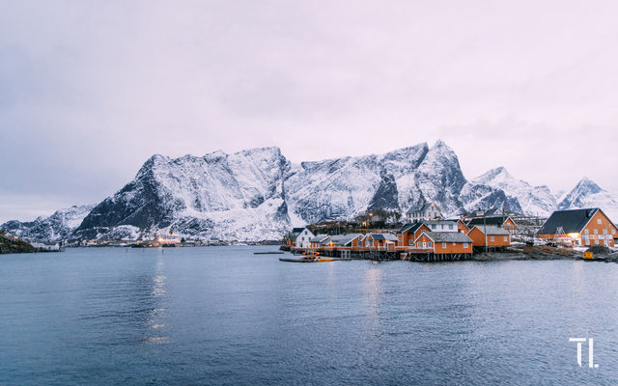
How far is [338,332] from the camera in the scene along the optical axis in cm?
2895

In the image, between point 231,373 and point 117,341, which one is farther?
point 117,341

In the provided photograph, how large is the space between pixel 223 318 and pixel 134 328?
6.76 meters

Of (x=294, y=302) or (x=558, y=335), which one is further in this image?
(x=294, y=302)

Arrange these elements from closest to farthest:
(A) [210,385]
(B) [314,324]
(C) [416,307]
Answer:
(A) [210,385], (B) [314,324], (C) [416,307]

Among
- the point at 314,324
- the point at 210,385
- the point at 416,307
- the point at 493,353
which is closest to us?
the point at 210,385

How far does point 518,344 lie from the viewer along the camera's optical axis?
2603 cm

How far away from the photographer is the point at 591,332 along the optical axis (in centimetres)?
2839

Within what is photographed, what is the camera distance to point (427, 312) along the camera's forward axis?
35594 mm

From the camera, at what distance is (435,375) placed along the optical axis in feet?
68.3

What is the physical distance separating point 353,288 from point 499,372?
102ft

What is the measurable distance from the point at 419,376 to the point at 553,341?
11.8 meters

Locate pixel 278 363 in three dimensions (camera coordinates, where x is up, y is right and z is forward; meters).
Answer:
(-9.40, -1.68, 22.69)

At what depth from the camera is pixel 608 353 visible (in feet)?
78.8

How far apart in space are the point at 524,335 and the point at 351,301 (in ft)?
56.4

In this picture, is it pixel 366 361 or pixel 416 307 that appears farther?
pixel 416 307

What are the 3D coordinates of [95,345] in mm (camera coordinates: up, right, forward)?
(-9769, -13651, 26266)

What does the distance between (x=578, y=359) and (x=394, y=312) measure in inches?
591

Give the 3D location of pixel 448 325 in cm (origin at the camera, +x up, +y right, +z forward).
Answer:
(-991, 1042, 3072)

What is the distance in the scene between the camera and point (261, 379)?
20312mm

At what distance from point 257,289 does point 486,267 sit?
154 feet

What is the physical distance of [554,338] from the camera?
2720cm

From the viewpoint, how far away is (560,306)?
124ft
